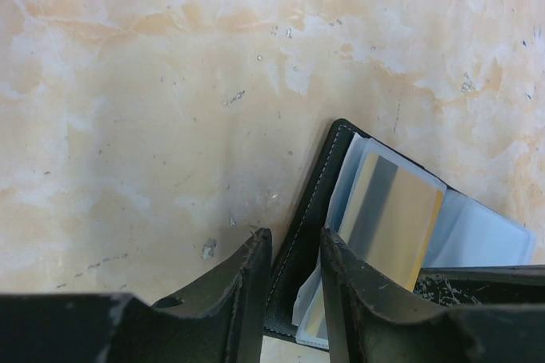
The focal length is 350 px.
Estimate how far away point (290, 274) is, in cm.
15.7
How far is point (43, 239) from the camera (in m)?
0.121
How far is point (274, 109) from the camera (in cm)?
15.4
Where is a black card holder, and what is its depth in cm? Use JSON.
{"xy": [298, 255], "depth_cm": 15.8}
